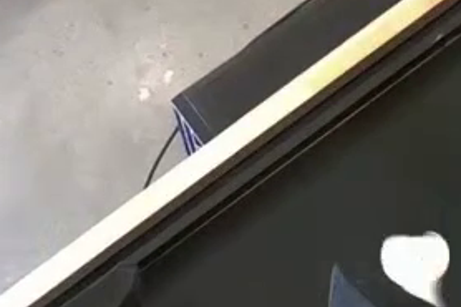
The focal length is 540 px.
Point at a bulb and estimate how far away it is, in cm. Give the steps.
Pixel: (417, 263)
Opposite edges: (382, 263), (446, 270)
Apparent size = sqrt((446 - 382)^2 + (270 - 263)^2) = 64 px
True size: about 3.5 cm
Distance = focal length * true size / apparent size = 540 * 3.5 / 64 = 29.5 cm
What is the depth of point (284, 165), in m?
0.34
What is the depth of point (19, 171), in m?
1.31
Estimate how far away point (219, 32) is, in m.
1.31
